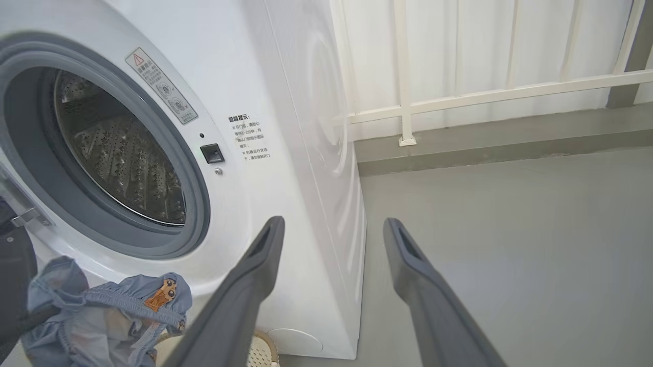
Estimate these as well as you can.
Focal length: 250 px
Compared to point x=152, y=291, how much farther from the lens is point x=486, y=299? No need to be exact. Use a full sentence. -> From the camera, point x=486, y=299 is more distant than point x=152, y=291 by 213 millimetres.
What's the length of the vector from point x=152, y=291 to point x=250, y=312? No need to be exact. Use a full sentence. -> Measured point to point, point x=152, y=291 and point x=250, y=312 are 323 millimetres apart.
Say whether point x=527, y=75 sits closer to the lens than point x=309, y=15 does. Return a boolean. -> false
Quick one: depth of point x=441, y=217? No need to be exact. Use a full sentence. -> The z-distance from the camera to point x=441, y=217 is 767 millimetres.
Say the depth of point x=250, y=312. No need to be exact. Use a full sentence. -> Along the camera's viewing axis, point x=250, y=312 is 65 millimetres out.
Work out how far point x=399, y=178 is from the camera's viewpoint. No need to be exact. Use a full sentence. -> In this image, the depth of point x=399, y=178 is roughly 1017 millimetres.
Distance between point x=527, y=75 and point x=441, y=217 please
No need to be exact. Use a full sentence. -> The 3D distance between point x=527, y=75 and point x=441, y=217 comes to 620 millimetres.
